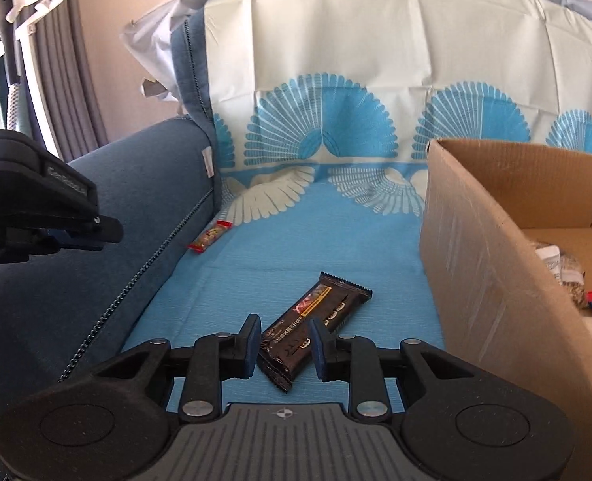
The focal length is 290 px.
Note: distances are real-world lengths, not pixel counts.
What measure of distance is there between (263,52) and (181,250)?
371mm

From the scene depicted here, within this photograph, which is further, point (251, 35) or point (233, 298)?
point (251, 35)

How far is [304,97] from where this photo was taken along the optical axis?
0.466m

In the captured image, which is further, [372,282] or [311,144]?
[311,144]

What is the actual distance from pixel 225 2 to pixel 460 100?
0.484 meters

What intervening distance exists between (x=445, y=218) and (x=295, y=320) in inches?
5.94

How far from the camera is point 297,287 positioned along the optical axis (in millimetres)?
299

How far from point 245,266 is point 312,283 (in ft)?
0.283

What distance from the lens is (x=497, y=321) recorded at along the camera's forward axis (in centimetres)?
12.3

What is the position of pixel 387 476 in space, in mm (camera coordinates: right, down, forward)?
(16, 39, 36)

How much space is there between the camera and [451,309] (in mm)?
205

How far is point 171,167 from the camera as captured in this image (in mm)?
380

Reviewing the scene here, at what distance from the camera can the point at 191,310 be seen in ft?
0.952

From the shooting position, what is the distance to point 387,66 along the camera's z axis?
17.30 inches

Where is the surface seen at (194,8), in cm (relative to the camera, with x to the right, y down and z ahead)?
(-20.4, -48.8, 44.9)

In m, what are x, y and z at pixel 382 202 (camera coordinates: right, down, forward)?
(0.128, -0.056, 0.424)

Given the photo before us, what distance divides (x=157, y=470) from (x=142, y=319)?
29.8 centimetres

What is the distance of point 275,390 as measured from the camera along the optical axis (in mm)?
200

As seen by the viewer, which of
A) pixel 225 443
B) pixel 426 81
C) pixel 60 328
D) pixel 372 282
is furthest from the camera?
pixel 426 81

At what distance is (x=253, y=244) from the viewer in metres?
0.379

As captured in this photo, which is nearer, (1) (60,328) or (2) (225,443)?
(2) (225,443)

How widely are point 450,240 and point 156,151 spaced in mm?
375

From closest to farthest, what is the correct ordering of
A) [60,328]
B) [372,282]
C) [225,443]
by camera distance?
1. [225,443]
2. [60,328]
3. [372,282]
